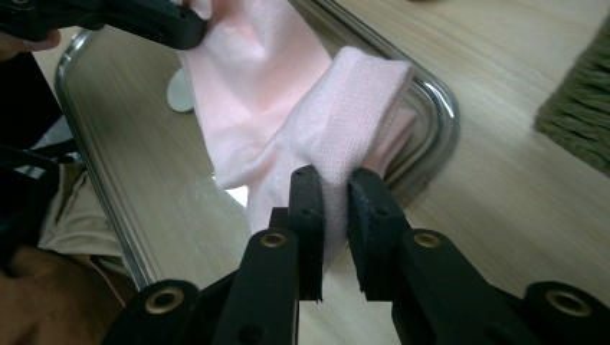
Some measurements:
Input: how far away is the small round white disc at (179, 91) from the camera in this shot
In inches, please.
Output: 8.5 in.
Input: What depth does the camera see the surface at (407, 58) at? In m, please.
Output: 0.161 m.
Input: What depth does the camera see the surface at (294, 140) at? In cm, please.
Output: 10.6 cm.
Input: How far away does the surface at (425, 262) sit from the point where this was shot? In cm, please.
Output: 6.3 cm.
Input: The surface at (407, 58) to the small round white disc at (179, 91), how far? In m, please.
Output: 0.151 m.
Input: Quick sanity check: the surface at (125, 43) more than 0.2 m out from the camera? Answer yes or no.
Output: Yes.
